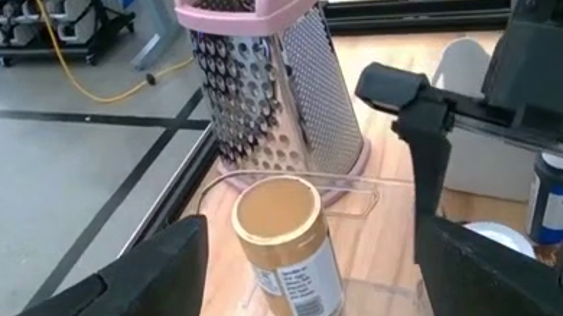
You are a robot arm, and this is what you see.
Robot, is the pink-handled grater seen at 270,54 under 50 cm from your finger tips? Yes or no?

Yes

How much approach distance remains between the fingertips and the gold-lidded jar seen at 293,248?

14.8 cm

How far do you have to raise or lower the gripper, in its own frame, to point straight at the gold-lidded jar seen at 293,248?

9.1 cm down

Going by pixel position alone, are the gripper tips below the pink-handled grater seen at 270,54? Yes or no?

Yes

